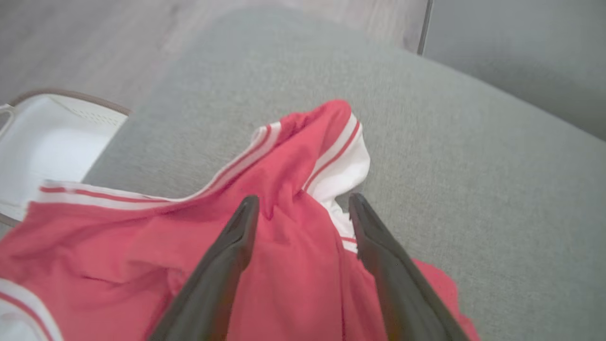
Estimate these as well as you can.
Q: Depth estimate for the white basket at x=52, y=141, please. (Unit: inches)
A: Looks like 16.9 in.
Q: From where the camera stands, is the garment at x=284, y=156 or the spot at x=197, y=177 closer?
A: The garment at x=284, y=156.
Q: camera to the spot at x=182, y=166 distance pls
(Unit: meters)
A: Roughly 0.177 m from the viewpoint.
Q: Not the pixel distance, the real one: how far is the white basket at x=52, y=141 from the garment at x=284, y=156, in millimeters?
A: Straight line: 572 mm.
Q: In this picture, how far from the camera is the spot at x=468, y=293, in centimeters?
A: About 16.2 cm.
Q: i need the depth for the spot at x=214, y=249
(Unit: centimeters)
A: Close to 7.5 cm.
